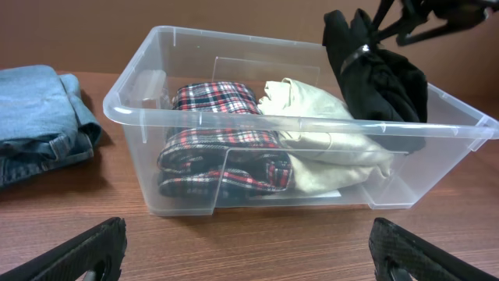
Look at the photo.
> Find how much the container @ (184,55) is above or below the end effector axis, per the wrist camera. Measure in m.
0.015 m up
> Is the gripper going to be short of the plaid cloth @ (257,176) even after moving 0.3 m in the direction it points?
Nope
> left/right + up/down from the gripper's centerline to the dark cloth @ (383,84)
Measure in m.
0.152 m right / 0.004 m up
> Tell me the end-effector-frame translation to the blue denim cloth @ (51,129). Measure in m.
0.200 m left / 0.029 m down / 0.160 m forward
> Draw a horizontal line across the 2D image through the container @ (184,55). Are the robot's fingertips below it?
Yep
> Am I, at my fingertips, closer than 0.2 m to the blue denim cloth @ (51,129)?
Nope
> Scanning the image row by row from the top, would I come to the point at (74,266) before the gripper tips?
Nope
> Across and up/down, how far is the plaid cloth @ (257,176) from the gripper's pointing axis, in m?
0.008 m right / 0.069 m down
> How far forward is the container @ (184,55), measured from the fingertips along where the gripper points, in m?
0.364 m
